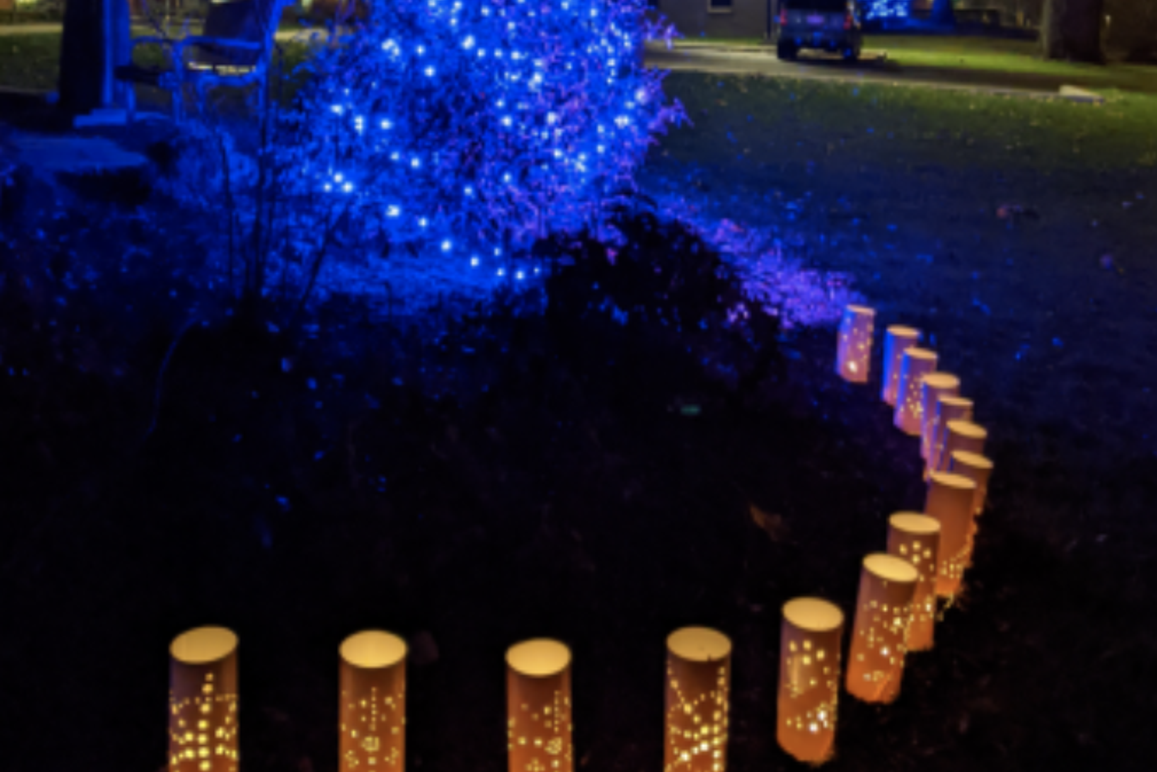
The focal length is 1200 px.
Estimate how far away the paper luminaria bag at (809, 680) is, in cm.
264.5
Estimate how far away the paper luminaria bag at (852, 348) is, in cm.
506.6
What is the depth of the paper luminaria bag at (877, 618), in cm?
285.0
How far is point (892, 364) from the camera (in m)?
4.766
